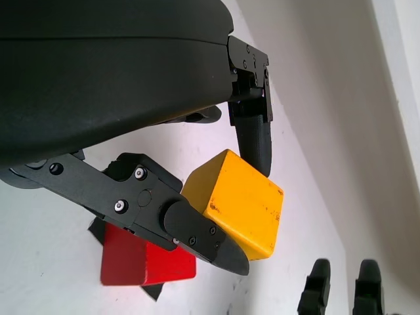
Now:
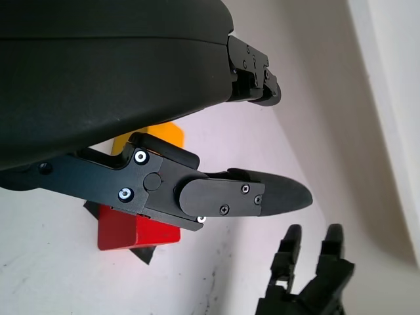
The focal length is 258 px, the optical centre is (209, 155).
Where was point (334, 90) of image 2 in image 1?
[358, 114]
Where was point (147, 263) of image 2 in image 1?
[155, 299]
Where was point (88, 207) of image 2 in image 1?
[93, 230]
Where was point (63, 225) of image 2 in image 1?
[63, 252]
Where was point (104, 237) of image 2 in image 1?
[108, 268]
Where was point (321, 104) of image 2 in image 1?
[344, 128]
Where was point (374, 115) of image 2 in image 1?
[402, 142]
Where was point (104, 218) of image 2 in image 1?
[110, 245]
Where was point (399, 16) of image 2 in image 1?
out of view
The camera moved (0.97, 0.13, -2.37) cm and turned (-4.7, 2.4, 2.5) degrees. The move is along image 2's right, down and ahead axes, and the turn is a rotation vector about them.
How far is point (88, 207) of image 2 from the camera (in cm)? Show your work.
Match in image 1: (93, 230)
Lens distortion: small
With the camera's turn undone = (93, 230) rotated by (4.7, -2.4, -2.5) degrees = (85, 214)
Disparity in y = 214 - 207 = 7 px, too small to triangulate
Estimated depth ≈ 20.1 cm
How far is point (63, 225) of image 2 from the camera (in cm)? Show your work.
Match in image 1: (63, 252)
Lens distortion: small
With the camera's turn undone = (63, 252) rotated by (4.7, -2.4, -2.5) degrees = (57, 237)
Disparity in y = 237 - 225 = 12 px
Pixels from centre = 237 - 155 = 82 px
Depth = (focal length · move down - pixels from centre · move ahead) / disparity = (258 · 0.13 - 82 · (-2.37)) / 12 = (33.54 - (-194.34)) / 12 = 227.88 / 12 = 19.0 cm
